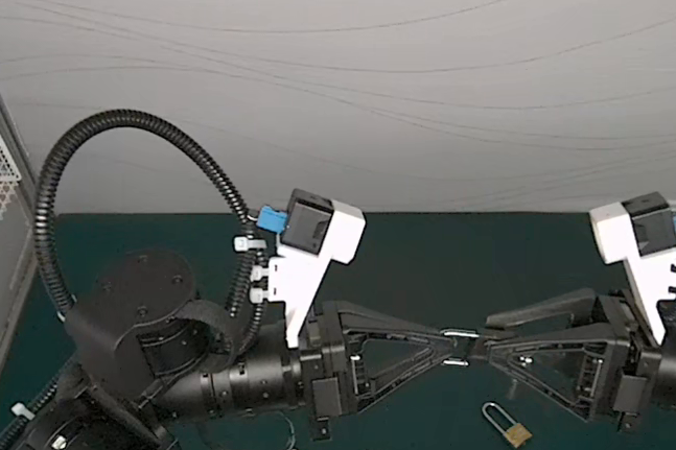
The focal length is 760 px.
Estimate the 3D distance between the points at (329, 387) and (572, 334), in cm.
16.0
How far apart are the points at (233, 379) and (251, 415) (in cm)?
2.7
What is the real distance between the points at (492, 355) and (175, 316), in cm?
21.2
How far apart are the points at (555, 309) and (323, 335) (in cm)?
17.1
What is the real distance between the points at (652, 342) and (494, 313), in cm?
11.1
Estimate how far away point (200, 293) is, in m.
0.425
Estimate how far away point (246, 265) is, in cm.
46.4
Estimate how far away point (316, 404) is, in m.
0.465
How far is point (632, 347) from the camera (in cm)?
48.1
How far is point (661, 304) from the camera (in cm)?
51.2
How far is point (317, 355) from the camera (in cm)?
45.4
